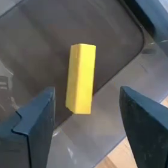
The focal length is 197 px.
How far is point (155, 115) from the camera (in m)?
0.071
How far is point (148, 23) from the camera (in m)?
0.207
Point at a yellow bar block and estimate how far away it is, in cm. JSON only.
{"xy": [80, 78], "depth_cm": 17.1}
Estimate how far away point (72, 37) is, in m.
0.205
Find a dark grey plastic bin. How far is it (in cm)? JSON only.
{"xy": [158, 23], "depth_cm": 19.8}
